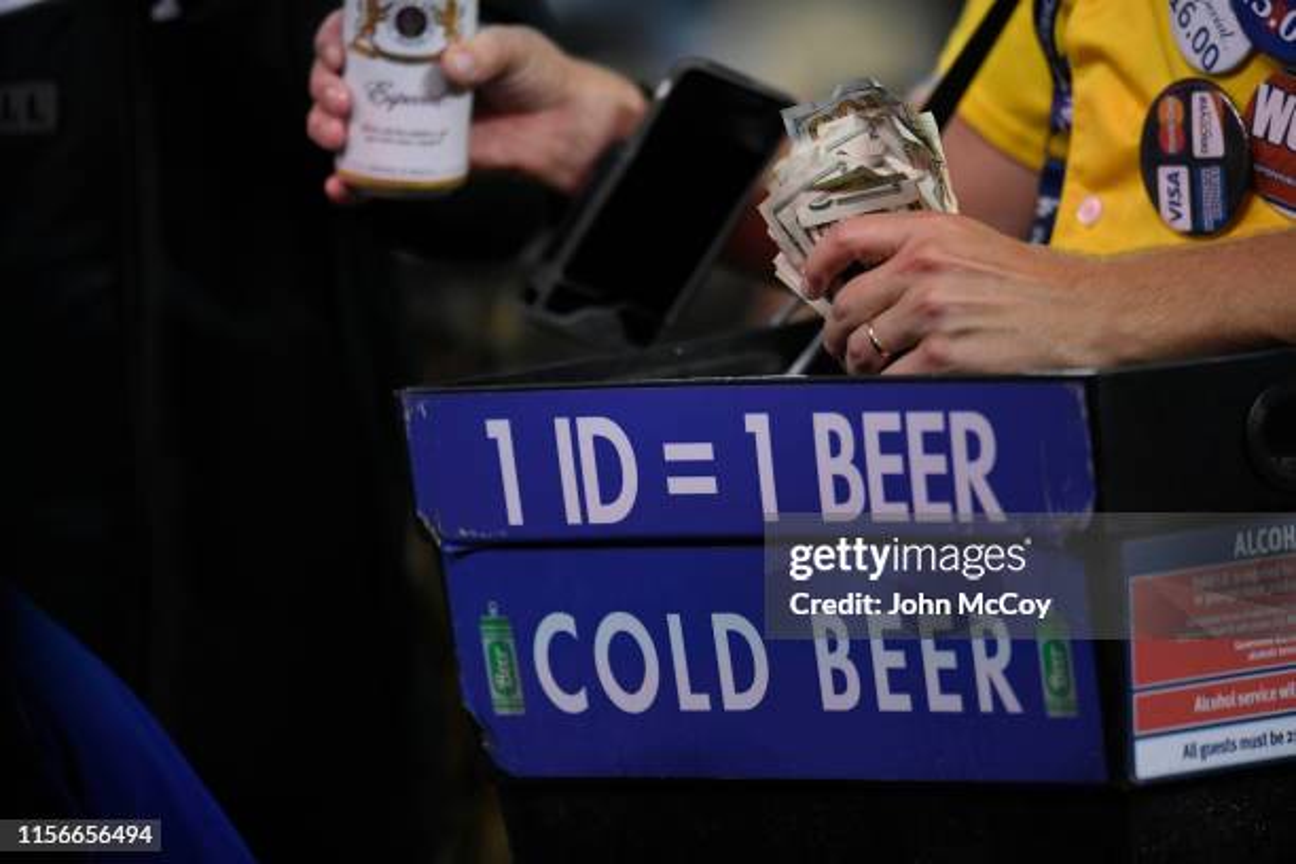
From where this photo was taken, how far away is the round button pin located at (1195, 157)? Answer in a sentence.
That's 1.38m.
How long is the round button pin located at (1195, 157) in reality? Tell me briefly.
About 0.07m, I think.
